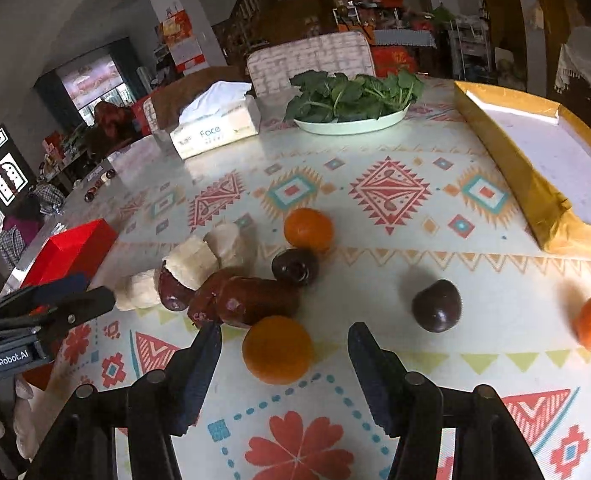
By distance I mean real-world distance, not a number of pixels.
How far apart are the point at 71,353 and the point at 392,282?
0.994 feet

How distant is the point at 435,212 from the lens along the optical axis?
18.1 centimetres

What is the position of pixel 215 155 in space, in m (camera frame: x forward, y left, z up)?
(0.374, 0.122, 0.132)

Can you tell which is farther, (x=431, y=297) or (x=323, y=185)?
(x=323, y=185)

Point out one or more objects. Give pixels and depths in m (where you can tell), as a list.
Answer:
- dark plum (437, 312): 0.111 m
- gold tray (512, 161)
- window (92, 83)
- patterned worktop (436, 237): 0.165 m

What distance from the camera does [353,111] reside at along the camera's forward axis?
0.27m

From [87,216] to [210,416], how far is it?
1.702ft

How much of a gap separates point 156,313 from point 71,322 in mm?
80

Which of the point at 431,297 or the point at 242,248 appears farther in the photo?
the point at 242,248

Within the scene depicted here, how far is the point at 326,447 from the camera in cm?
9.5

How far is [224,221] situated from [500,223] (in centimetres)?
24.3

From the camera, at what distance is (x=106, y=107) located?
249.0 centimetres

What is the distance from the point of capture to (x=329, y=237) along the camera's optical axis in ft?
0.55

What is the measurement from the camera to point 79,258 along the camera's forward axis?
23.3 cm

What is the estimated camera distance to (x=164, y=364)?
0.486 feet

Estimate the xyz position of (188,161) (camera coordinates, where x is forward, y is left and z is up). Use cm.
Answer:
(39.4, 17.5, 13.3)

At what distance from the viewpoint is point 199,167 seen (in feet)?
1.18

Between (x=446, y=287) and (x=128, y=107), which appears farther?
(x=128, y=107)
